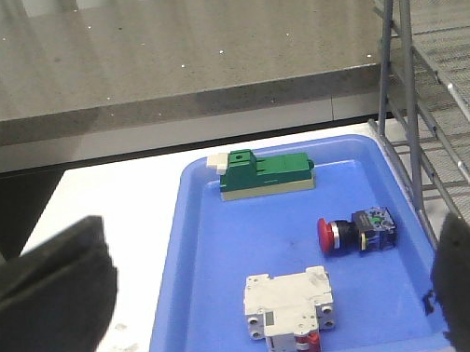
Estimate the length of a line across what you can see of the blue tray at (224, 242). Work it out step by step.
Actual size ≈ 25.8 cm
Edge pixels: (163, 279), (426, 237)
Size in the image = sqrt((426 - 163)^2 + (279 - 237)^2) = 266 px
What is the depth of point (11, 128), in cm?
66.7
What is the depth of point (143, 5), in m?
1.14
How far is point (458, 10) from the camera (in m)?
0.60
